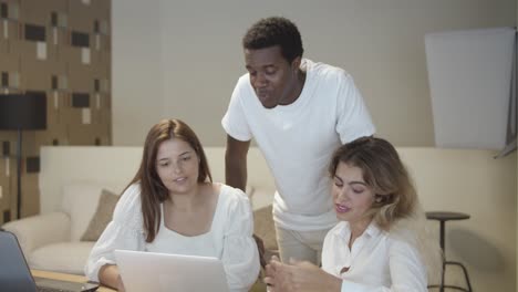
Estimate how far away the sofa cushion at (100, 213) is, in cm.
511.0
